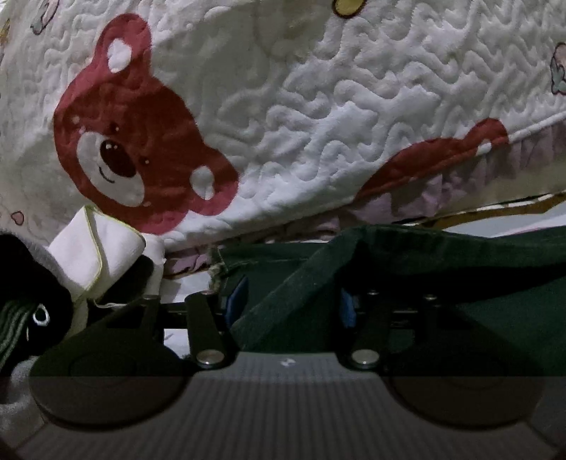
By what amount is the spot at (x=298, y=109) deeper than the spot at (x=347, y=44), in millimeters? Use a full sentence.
The spot at (x=298, y=109) is more remote from the camera than the spot at (x=347, y=44) by 45 mm.

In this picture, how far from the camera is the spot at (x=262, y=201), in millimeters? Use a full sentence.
Along the camera's viewing axis, the spot at (x=262, y=201) is 254 mm out.

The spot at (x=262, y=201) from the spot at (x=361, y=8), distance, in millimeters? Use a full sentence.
Going straight from the spot at (x=262, y=201) to the spot at (x=361, y=8) covers 195 mm.

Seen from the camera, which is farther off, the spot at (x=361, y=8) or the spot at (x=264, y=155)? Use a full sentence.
From the camera's viewpoint, the farther of the spot at (x=361, y=8) and the spot at (x=264, y=155) is the spot at (x=264, y=155).

